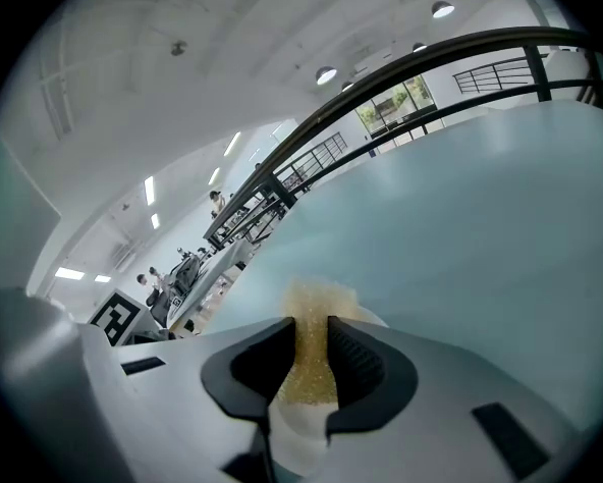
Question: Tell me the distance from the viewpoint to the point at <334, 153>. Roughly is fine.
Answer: 15 feet.

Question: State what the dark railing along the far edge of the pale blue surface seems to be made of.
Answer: It seems to be made of dark-painted metal.

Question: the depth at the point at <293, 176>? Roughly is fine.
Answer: 11 feet.

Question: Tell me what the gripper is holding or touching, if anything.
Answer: It is holding a yellowish, porous sponge between its black fingers.

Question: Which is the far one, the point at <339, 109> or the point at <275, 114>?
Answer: The point at <275, 114>.

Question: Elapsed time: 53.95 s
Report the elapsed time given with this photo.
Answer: 53.95 s

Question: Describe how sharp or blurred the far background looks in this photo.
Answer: Slightly soft and grainy

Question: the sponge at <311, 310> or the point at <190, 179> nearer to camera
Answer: The sponge at <311, 310>.

